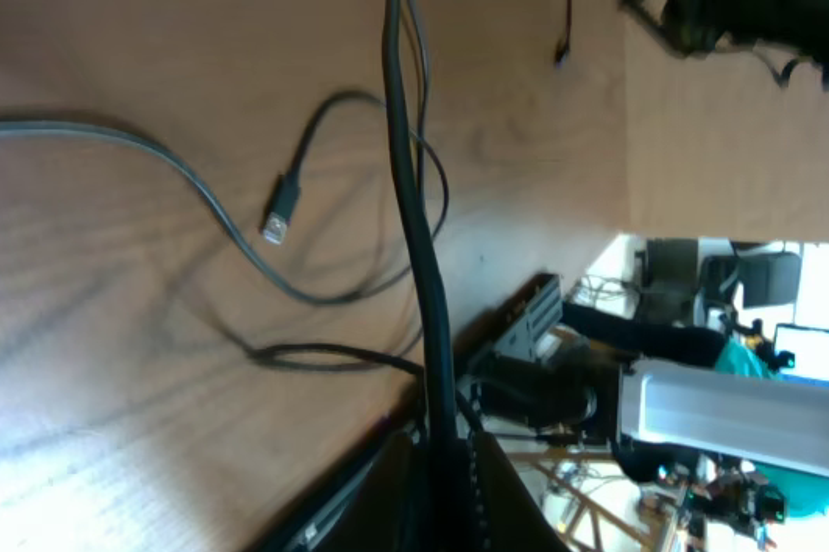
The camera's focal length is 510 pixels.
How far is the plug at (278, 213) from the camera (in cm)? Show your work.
Real size ≈ 4.5 cm
Endpoints: (269, 240), (292, 174)
Size in the image = √((292 - 269)² + (240 - 174)²) = 70 px
Distance = focal length × real size / size in the image = 510 × 4.5 / 70 = 32.8 cm
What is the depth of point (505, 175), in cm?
55.1
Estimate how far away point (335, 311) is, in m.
0.373
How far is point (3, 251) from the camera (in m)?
0.212
